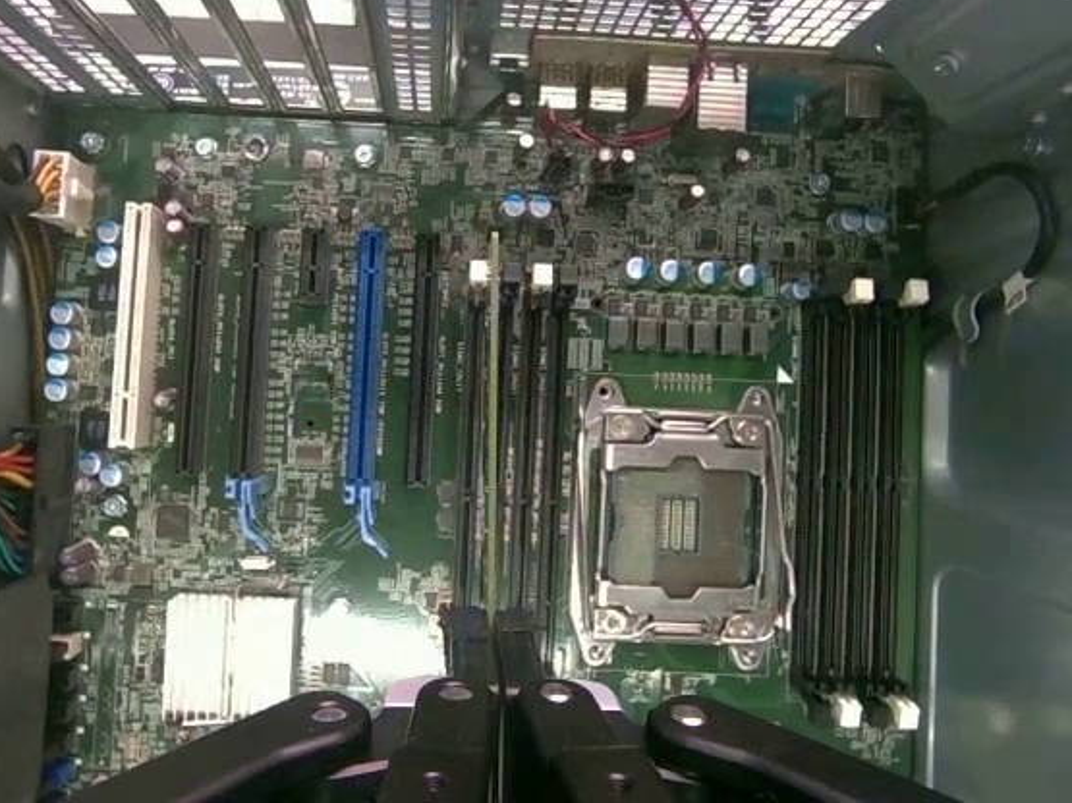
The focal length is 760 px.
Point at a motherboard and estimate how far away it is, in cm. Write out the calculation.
Location: (387, 377)
Opposite edges: (82, 444), (918, 439)
Size in the image = √((918 − 82)² + (444 − 439)²) = 836 px
True size ≈ 30.8 cm
Distance = focal length × true size ÷ size in the image = 760 × 30.8 ÷ 836 = 28.0 cm
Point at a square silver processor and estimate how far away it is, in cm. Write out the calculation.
Location: (678, 551)
Opposite edges: (679, 640), (685, 410)
Size in the image = √((685 − 679)² + (640 − 410)²) = 230 px
True size ≈ 8.3 cm
Distance = focal length × true size ÷ size in the image = 760 × 8.3 ÷ 230 = 27.4 cm
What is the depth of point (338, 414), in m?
0.279
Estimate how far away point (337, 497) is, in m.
0.278
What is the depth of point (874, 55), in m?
0.253
